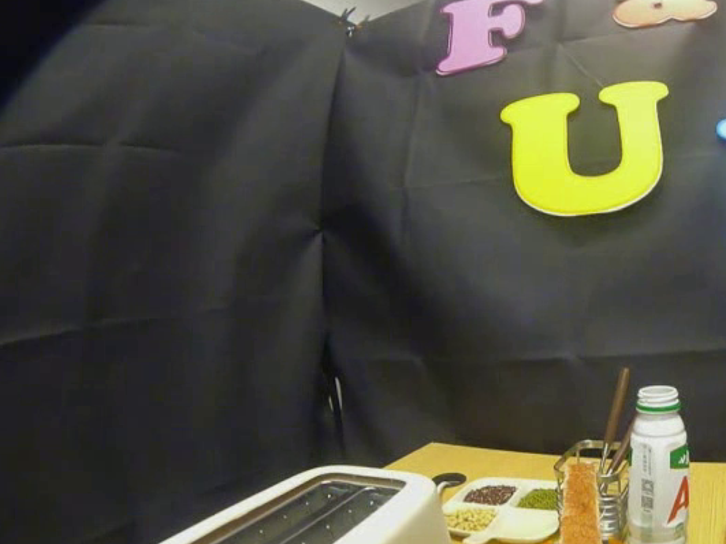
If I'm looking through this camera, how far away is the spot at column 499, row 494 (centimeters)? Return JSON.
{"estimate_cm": 48.6}
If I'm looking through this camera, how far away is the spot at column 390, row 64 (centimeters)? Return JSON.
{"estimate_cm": 107.5}
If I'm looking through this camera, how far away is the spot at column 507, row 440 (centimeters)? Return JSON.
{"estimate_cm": 73.4}
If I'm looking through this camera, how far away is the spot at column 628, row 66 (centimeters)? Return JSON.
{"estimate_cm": 69.5}
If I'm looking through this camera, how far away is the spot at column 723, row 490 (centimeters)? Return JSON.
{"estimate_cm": 35.2}
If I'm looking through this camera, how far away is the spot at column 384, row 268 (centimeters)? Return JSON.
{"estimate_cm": 94.7}
